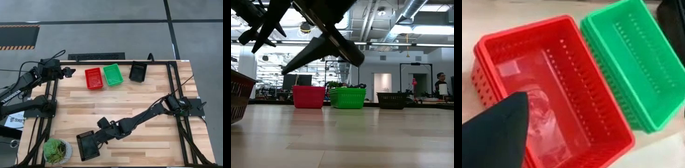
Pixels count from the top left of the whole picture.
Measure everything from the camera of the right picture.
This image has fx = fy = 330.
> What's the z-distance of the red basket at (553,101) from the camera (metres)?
0.374 metres.
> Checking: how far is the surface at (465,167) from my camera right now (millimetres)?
64 millimetres.
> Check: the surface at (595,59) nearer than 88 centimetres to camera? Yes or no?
Yes.
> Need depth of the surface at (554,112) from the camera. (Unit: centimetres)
37.1 centimetres.
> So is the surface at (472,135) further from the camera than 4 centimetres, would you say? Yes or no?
Yes.
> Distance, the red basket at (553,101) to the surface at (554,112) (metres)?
0.013 metres.
